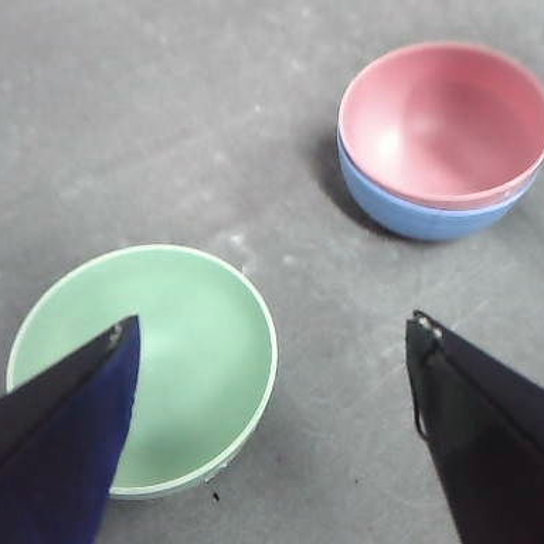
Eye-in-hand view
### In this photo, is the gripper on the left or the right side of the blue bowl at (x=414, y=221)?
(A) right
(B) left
B

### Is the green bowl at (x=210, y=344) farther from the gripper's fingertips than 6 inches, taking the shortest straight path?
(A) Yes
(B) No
A

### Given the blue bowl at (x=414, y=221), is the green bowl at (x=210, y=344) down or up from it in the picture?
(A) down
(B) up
A

